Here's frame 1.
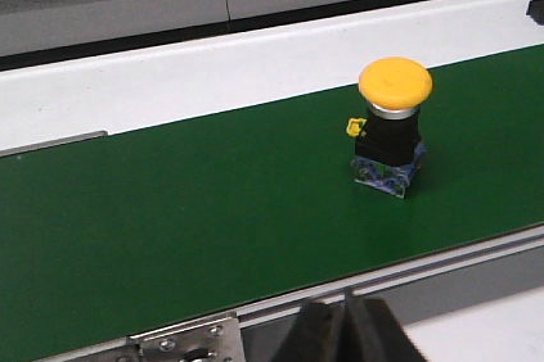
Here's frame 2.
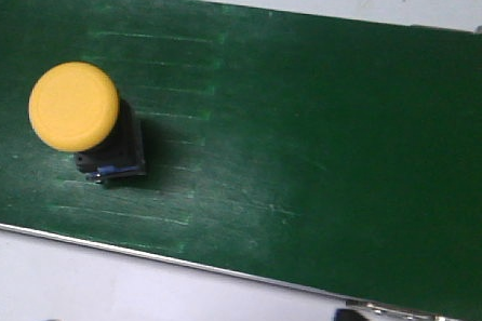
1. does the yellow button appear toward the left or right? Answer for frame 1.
right
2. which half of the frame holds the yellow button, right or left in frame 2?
left
